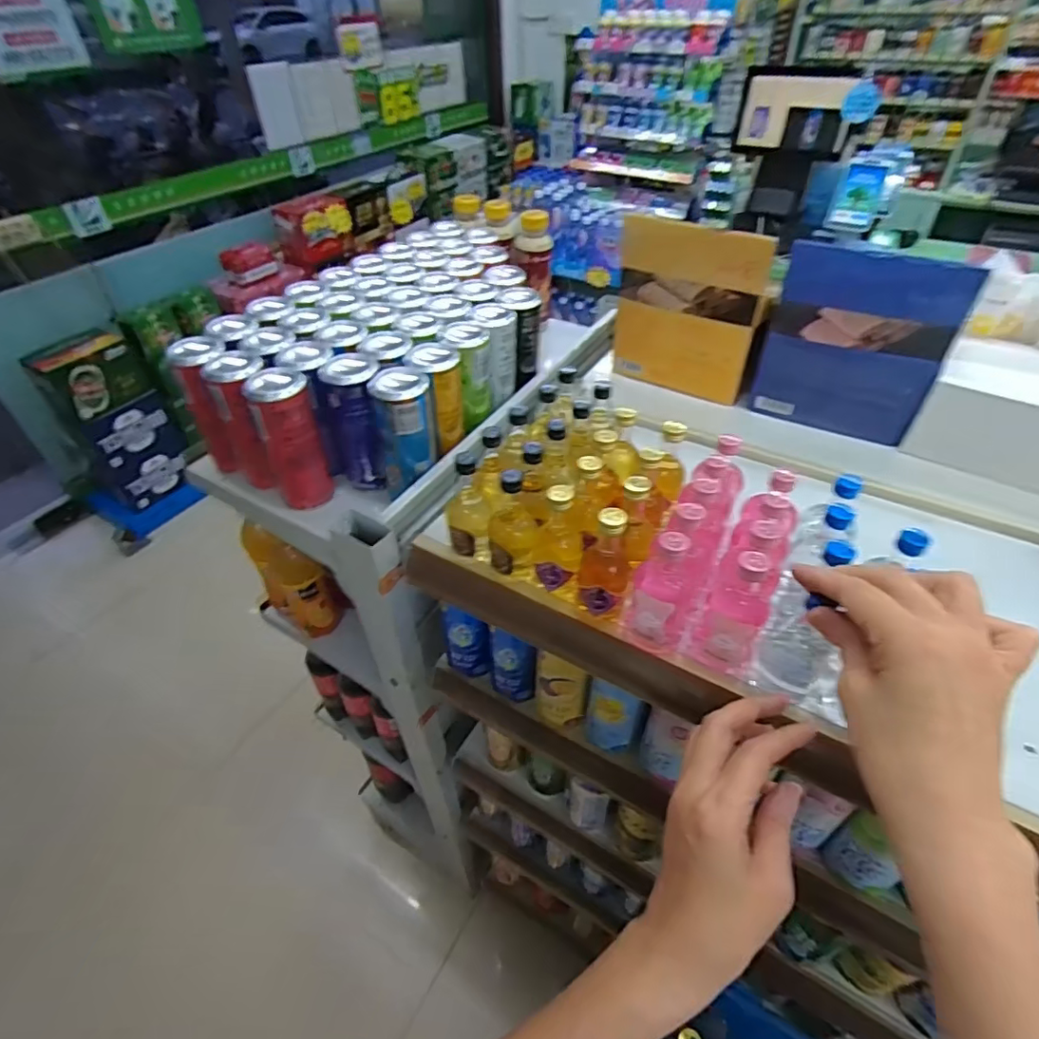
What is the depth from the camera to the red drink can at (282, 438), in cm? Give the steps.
Opposite edges: (268, 369), (315, 508)
Real span parallel to the image plane ≈ 15.5 cm
Apparent span = √((315 − 268)² + (508 − 369)²) = 147 px
Focal length ≈ 560 px
Depth = focal length × real span / apparent span = 560 × 15.5 / 147 = 59.0 cm
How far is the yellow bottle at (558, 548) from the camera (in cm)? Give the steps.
Opposite edges: (572, 485), (550, 593)
Real span parallel to the image plane ≈ 8.5 cm
Apparent span = √((572 − 550)² + (593 − 485)²) = 110 px
Depth = focal length × real span / apparent span = 560 × 8.5 / 110 = 43.3 cm
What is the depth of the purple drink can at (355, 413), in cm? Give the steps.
Opposite edges: (345, 353), (356, 488)
Real span parallel to the image plane ≈ 14.5 cm
Apparent span = √((356 − 345)² + (488 − 353)²) = 135 px
Depth = focal length × real span / apparent span = 560 × 14.5 / 135 = 60.1 cm
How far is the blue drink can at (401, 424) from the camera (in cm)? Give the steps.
Opposite edges: (387, 367), (408, 488)
Real span parallel to the image plane ≈ 12.7 cm
Apparent span = √((408 − 387)² + (488 − 367)²) = 123 px
Depth = focal length × real span / apparent span = 560 × 12.7 / 123 = 57.8 cm
